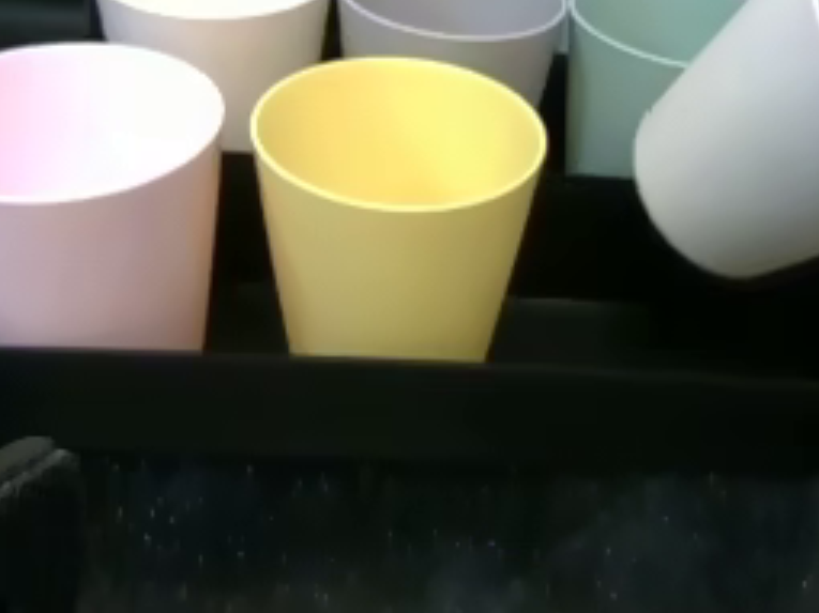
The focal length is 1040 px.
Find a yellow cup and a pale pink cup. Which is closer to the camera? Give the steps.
Yellow cup: at (399, 139), depth ~ 31.7 cm
Pale pink cup: at (49, 139), depth ~ 28.8 cm
Compare the depths: 28.8 < 31.7
Closer: pale pink cup
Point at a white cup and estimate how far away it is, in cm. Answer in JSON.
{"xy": [785, 158], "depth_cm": 24.8}
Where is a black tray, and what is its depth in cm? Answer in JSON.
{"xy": [685, 383], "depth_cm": 28.3}
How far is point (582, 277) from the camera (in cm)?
36.4
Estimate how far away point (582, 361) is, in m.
0.348
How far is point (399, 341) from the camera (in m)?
0.277
